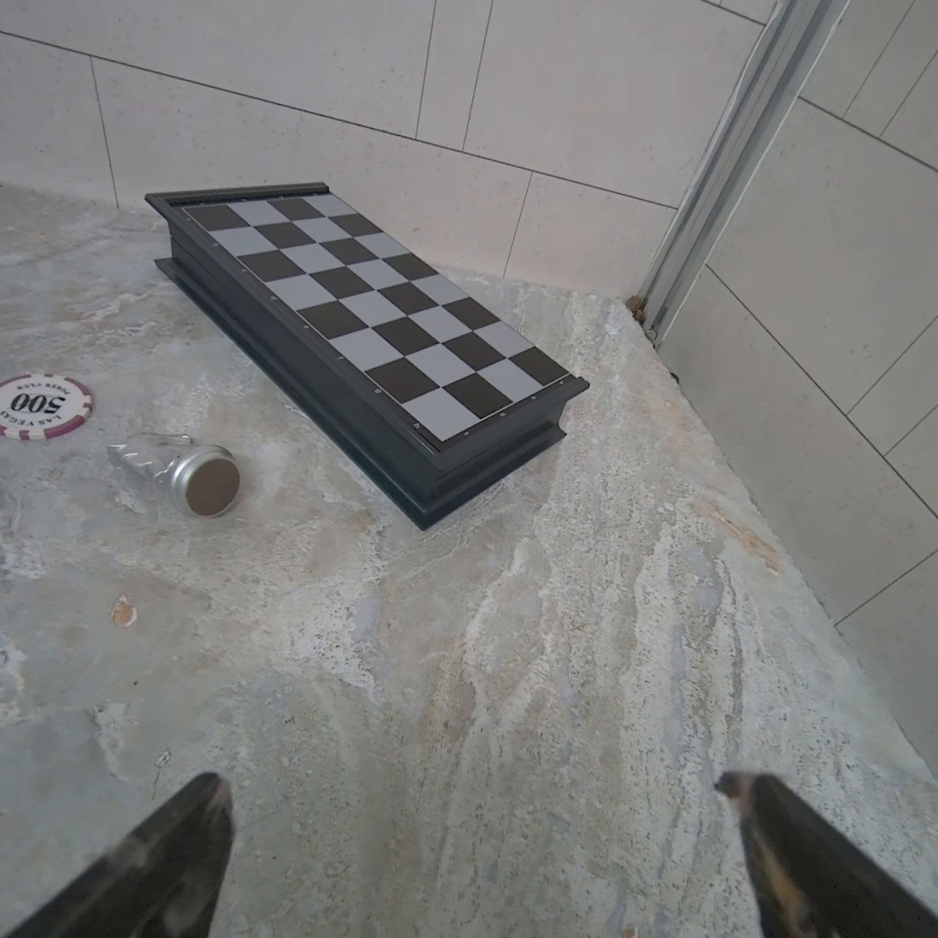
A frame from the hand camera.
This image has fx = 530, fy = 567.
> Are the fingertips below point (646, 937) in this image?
no
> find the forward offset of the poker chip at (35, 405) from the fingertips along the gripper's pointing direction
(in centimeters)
17.4
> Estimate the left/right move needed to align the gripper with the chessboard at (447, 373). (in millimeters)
left 11
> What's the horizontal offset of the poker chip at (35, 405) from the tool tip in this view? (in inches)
left 7.7
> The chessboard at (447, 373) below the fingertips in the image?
no
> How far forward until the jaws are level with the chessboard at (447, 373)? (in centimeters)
21.5
